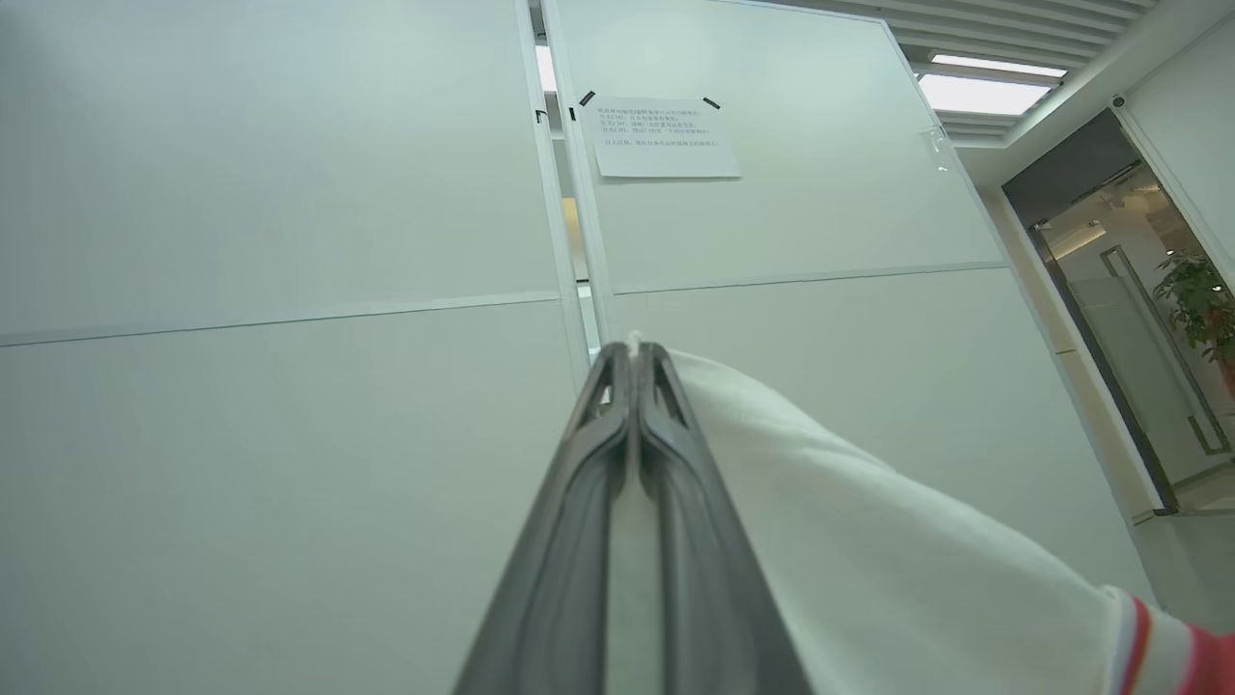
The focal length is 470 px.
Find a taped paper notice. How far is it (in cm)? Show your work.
Location: (662, 135)
Endpoints: (587, 136), (728, 139)
Size in pixels = sqrt((728 - 587)^2 + (139 - 136)^2) = 141 px
True size ≈ 24.9 cm
Distance from the camera = focal length * true size / size in pixels = 470 * 24.9 / 141 = 83.0 cm
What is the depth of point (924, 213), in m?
0.86
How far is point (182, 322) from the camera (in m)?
0.54
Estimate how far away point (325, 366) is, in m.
0.56
